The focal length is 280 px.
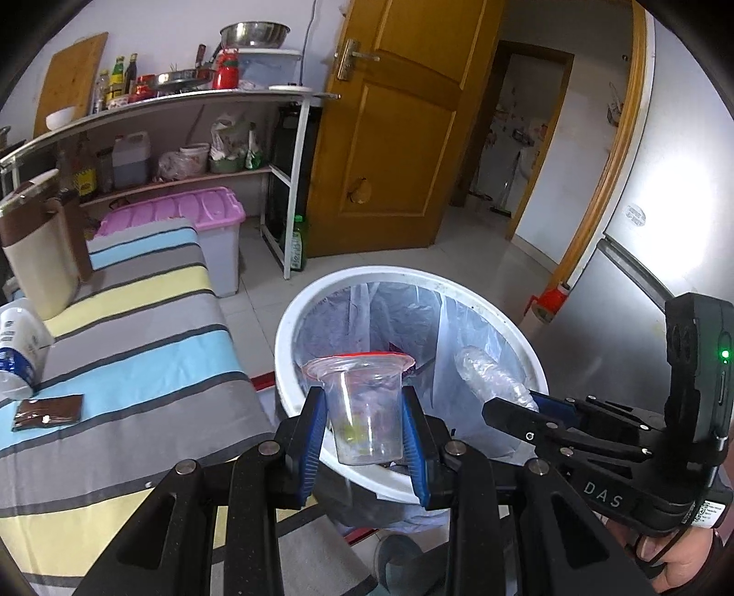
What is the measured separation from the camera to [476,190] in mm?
2777

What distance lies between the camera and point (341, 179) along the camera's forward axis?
106.7 centimetres

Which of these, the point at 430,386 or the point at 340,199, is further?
the point at 340,199

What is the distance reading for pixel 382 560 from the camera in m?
0.425

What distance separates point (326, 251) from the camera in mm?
1277

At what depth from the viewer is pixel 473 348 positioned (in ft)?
0.620

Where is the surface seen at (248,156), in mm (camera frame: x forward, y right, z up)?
(924, -460, 658)

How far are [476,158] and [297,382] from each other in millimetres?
3096

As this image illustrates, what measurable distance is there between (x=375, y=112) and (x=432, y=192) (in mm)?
572

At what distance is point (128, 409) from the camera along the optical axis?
130mm

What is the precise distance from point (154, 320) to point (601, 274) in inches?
30.05

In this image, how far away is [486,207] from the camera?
290.1 centimetres

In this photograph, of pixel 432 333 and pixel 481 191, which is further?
pixel 481 191

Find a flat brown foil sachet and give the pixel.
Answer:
(46,411)

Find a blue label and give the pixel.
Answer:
(14, 355)

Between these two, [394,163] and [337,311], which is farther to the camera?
[394,163]

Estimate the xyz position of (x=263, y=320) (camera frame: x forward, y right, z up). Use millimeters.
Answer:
(924, -342, 0)

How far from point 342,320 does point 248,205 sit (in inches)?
46.75

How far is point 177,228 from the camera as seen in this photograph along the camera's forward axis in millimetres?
305
